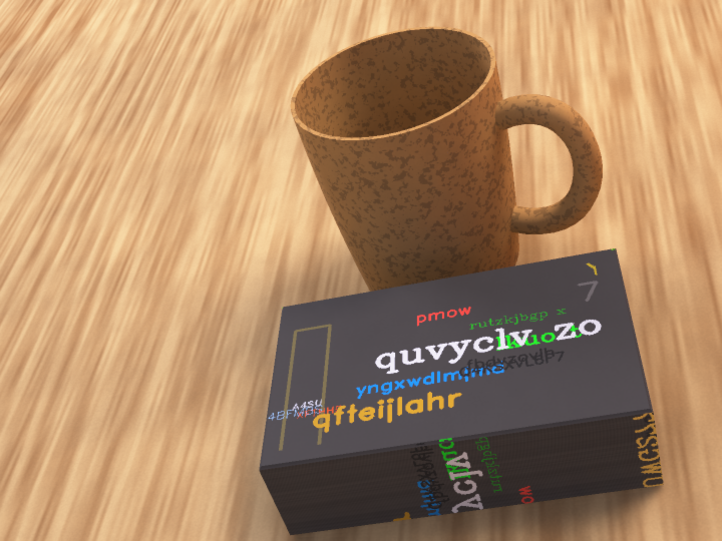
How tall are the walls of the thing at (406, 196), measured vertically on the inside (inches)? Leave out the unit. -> 3.0
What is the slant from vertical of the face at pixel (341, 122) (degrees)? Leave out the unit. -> 3
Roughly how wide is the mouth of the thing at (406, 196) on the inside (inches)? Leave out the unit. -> 2.7
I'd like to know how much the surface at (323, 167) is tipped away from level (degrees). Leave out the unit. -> 87
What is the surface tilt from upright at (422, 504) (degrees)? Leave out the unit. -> 0
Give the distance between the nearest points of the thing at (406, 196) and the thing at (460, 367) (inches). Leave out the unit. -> 0.7
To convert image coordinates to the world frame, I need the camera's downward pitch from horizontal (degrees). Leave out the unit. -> 37
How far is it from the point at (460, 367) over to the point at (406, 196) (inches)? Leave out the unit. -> 2.6
